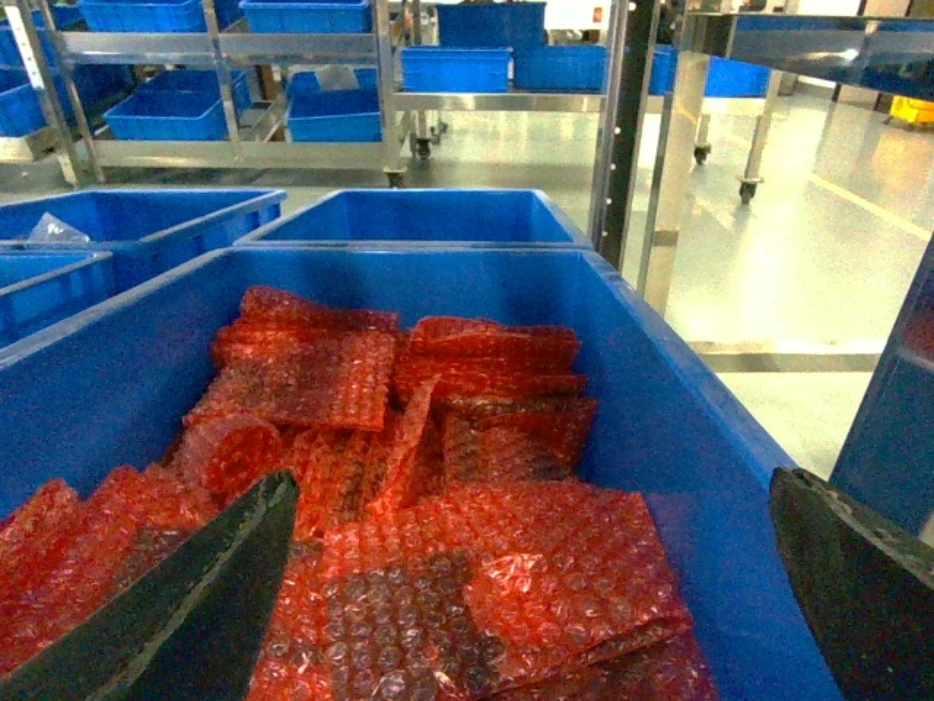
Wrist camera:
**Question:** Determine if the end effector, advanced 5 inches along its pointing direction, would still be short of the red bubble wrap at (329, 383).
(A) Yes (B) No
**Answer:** (A)

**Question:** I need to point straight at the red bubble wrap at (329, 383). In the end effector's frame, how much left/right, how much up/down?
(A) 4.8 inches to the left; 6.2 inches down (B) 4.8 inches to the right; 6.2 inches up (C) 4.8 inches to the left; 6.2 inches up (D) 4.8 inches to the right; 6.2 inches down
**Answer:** (A)

